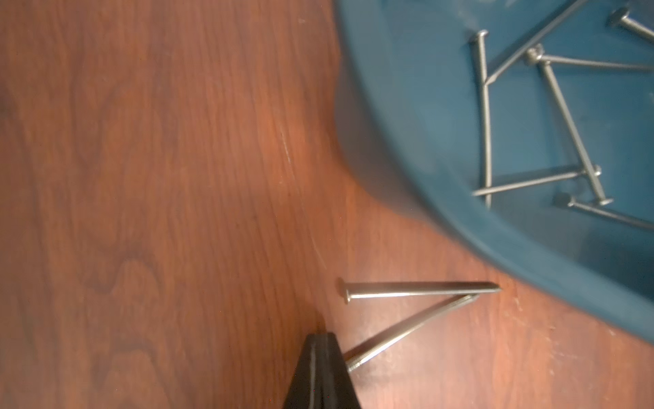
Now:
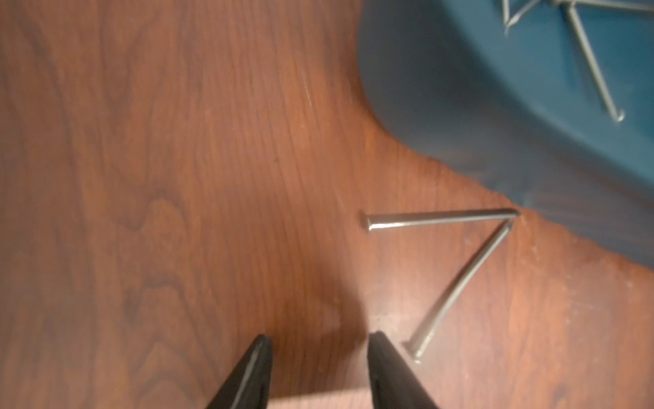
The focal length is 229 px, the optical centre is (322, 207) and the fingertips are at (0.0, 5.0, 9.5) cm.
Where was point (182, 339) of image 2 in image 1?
[154, 405]
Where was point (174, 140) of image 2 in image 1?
[148, 199]
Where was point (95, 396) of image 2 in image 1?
out of view
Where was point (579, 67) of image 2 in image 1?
[556, 122]
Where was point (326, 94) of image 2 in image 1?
[305, 150]
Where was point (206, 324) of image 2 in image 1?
[179, 389]
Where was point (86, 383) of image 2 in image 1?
out of view
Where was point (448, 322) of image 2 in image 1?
[431, 376]
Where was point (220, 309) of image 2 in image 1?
[194, 373]
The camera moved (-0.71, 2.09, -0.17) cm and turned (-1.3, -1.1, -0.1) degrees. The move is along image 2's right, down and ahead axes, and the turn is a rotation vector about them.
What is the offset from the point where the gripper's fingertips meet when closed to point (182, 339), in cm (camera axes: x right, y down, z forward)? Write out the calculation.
Match in image 1: (154, 405)
Lens distortion: small
Corrected for the turn = (154, 405) rotated by (1.3, 1.1, 0.1) degrees = (163, 393)
Disparity in y = 393 - 339 = 54 px
Pixels from centre = 393 - 207 = 186 px
Depth = (focal length × move down - pixels from centre × move ahead) / disparity = (229 × 2.09 - 186 × (-0.17)) / 54 = (478.61 - (-31.62)) / 54 = 510.23 / 54 = 9.4 cm
Right of the camera ≈ -5.8 cm
Down from the camera ≈ 5.1 cm
From the fingertips = (right, down, depth) - fingertips = (-5.8, 5.1, 9.4) - (0.0, 5.0, 9.5) = (-5.8, 0.1, -0.1) cm
Would closing now pinch that exact spot? no
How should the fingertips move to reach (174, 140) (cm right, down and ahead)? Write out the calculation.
Match in image 1: (148, 199)
Lens distortion: small
Corrected for the turn = (148, 199) rotated by (1.3, 1.1, 0.1) degrees = (155, 194)
Disparity in y = 194 - 140 = 54 px
Pixels from centre = 194 - 207 = -13 px
Depth = (focal length × move down - pixels from centre × move ahead) / disparity = (229 × 2.09 - (-13) × (-0.17)) / 54 = (478.61 - 2.21) / 54 = 476.4 / 54 = 8.8 cm
Right of the camera ≈ -5.7 cm
Down from the camera ≈ -2.4 cm
From the fingertips = (right, down, depth) - fingertips = (-5.7, -2.4, 8.8) - (0.0, 5.0, 9.5) = (-5.7, -7.4, -0.7) cm
Would closing now pinch that exact spot? no
